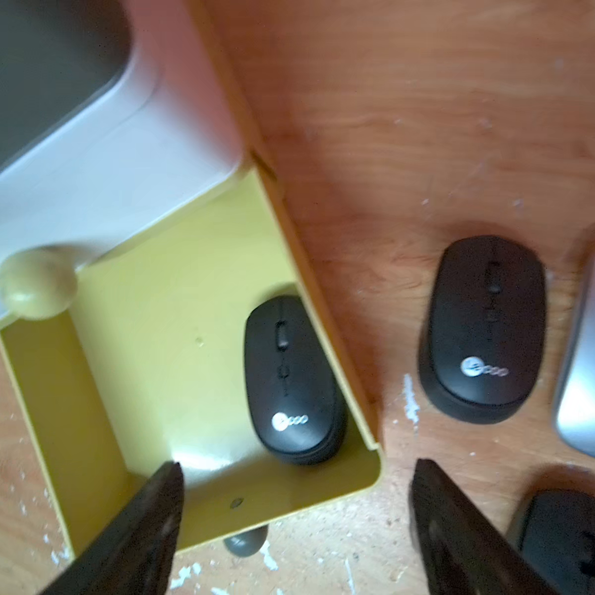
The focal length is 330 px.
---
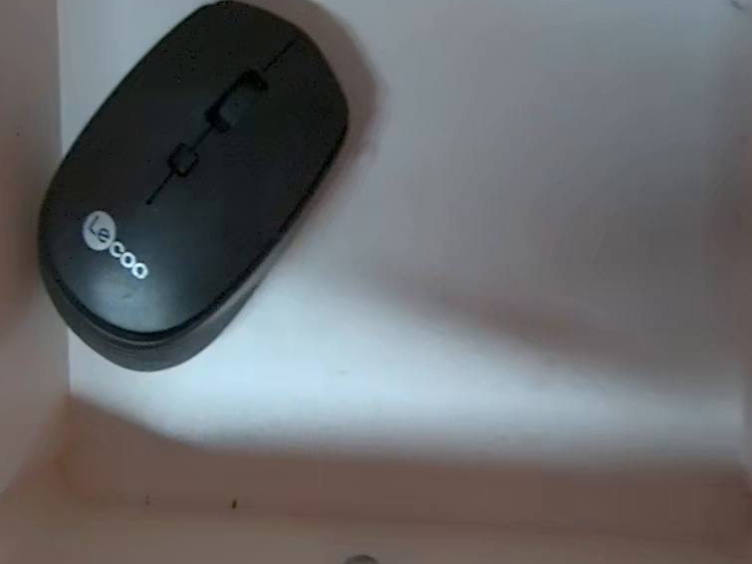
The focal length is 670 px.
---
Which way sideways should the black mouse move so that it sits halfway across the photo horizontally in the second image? right
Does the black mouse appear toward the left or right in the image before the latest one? right
